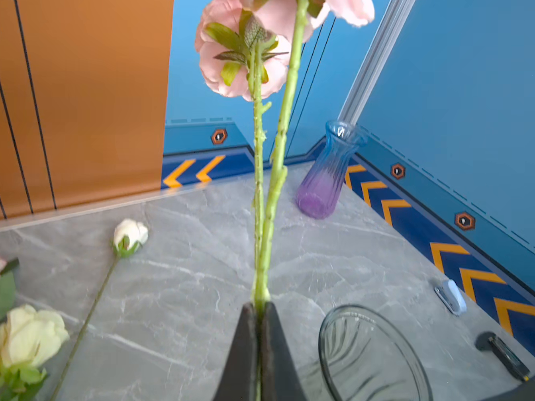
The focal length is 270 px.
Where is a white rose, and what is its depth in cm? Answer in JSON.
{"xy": [28, 338], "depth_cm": 30.1}
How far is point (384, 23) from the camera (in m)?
0.745
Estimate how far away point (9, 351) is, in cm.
28.8
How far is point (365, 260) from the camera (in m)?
0.625
